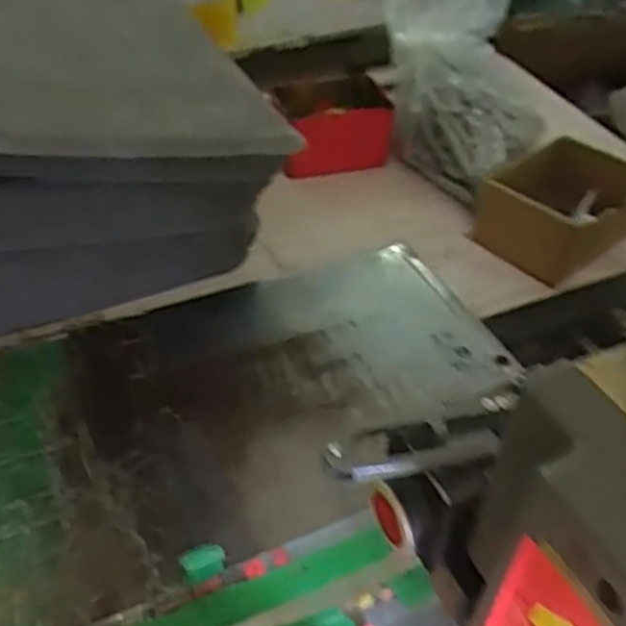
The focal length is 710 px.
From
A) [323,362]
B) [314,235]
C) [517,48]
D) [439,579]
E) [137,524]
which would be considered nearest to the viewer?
[439,579]

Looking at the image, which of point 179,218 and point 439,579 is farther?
point 179,218

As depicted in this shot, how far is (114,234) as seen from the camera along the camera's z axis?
19.90 inches

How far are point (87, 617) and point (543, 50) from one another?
1.45m

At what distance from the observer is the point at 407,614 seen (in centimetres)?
36.9

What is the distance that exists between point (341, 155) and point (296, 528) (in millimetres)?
404

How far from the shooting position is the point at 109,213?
487 millimetres

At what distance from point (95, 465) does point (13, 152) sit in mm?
195

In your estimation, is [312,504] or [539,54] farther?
[539,54]

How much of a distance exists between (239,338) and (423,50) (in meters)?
0.36

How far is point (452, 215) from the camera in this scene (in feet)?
2.23

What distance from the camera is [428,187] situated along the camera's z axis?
0.69m

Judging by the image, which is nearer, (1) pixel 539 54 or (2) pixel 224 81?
(2) pixel 224 81

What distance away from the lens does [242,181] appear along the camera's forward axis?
50.5 centimetres

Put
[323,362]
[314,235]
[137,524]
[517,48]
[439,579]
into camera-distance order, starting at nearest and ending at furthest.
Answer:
1. [439,579]
2. [137,524]
3. [323,362]
4. [314,235]
5. [517,48]

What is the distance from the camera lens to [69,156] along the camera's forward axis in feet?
1.41

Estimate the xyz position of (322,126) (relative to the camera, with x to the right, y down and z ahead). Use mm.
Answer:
(9, -178, 687)

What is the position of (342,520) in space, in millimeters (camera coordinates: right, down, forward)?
(17, 122, 412)

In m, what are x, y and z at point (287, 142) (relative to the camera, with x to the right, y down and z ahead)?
(-0.018, -0.121, 0.509)

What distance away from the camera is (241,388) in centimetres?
48.9

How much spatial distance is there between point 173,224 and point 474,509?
0.35 m

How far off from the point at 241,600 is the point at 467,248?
0.37m

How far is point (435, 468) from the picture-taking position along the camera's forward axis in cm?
23.2
